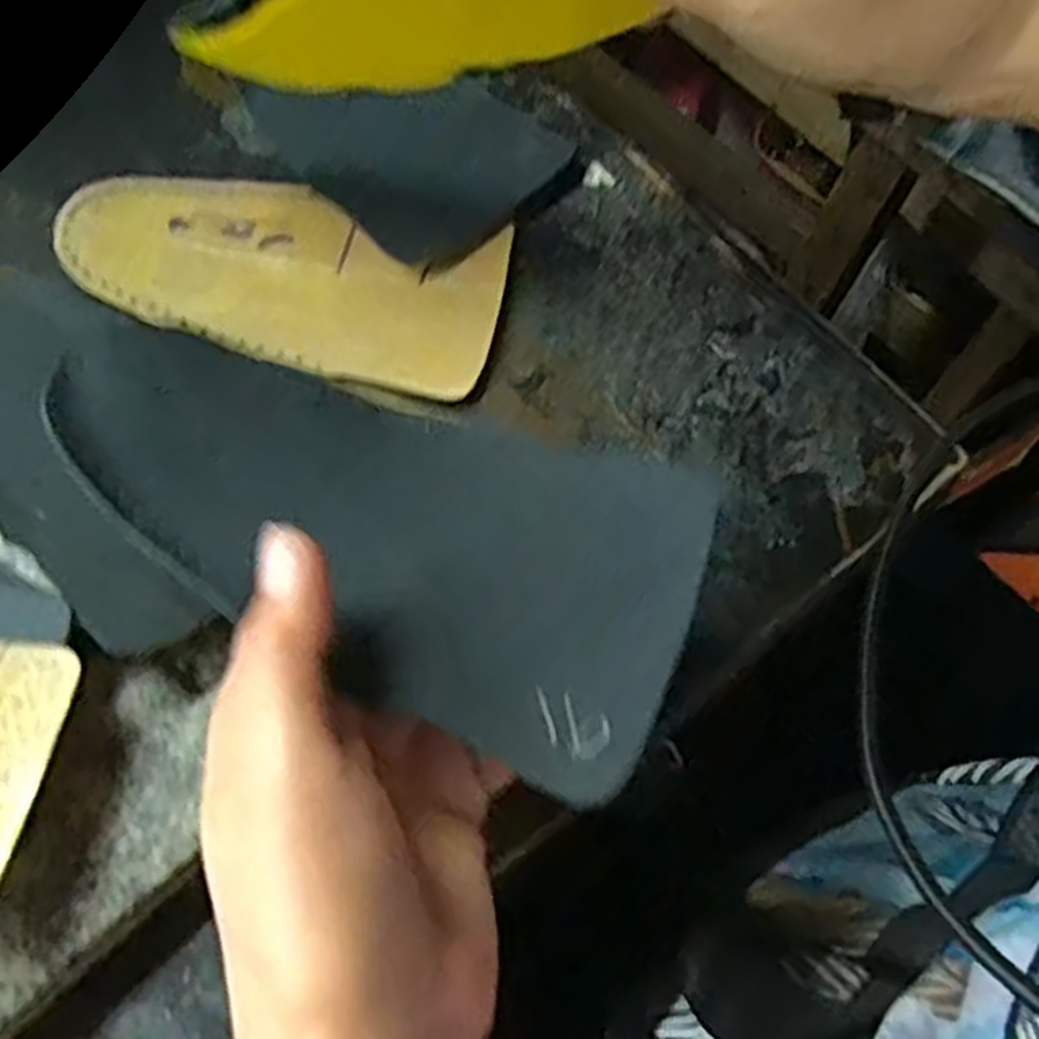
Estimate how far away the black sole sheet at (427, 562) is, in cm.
24.6
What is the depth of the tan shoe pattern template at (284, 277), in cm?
36.2
